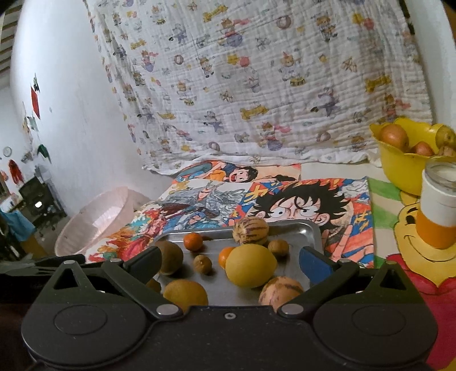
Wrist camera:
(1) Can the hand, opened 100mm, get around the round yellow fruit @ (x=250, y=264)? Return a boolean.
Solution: True
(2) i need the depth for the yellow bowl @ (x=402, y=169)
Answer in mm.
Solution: 264mm.
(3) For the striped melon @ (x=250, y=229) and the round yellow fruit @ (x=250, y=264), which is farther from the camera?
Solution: The striped melon.
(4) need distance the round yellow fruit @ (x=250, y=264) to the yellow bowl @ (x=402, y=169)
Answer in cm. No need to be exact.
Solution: 29cm.
